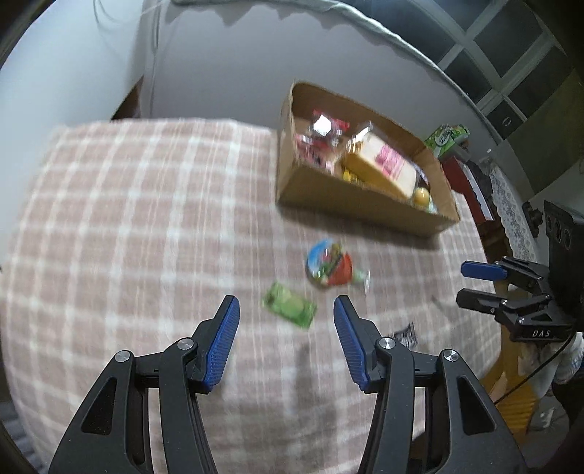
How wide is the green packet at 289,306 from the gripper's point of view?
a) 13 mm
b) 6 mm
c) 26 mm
c) 26 mm

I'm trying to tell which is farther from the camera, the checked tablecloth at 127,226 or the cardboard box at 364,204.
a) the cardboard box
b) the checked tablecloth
a) the cardboard box

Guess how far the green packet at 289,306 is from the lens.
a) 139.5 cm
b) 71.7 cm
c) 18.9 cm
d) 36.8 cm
c) 18.9 cm

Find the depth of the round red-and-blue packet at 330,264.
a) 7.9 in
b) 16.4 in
a) 7.9 in

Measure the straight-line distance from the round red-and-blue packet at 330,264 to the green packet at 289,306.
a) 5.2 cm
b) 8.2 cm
a) 5.2 cm

